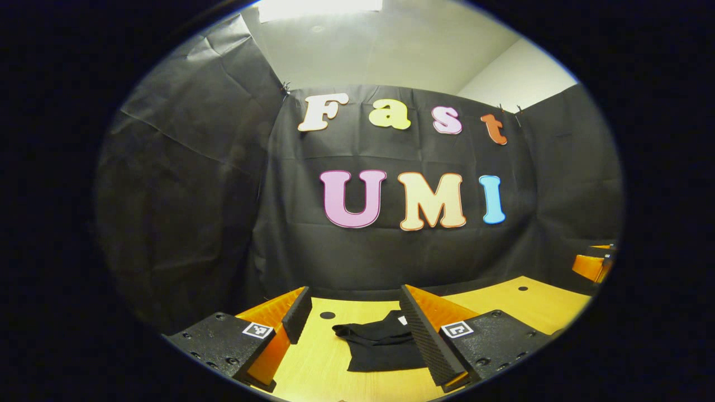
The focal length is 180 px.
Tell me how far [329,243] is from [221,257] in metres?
0.480

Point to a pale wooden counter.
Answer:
(519, 304)

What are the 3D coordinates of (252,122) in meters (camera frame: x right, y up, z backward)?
(-0.502, 0.439, -0.660)

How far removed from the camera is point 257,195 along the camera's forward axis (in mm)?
805

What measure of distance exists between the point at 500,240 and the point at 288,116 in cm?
146.2

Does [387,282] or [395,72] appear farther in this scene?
[395,72]

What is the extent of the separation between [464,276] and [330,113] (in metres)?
1.242

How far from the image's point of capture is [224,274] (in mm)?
487

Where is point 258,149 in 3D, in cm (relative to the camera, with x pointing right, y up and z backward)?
(-50.5, 31.2, -77.1)

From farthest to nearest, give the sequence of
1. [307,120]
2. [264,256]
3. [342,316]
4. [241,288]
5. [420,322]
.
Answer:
1. [307,120]
2. [264,256]
3. [241,288]
4. [342,316]
5. [420,322]

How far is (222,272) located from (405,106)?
1.298m

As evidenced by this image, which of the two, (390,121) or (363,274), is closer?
(363,274)

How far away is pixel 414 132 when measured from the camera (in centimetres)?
83.2

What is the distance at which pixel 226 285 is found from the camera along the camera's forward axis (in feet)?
1.575

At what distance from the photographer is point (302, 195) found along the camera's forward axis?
0.819 metres

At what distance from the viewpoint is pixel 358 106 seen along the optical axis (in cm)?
89.2

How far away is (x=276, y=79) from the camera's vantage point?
2.426 feet

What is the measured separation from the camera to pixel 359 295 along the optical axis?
728mm
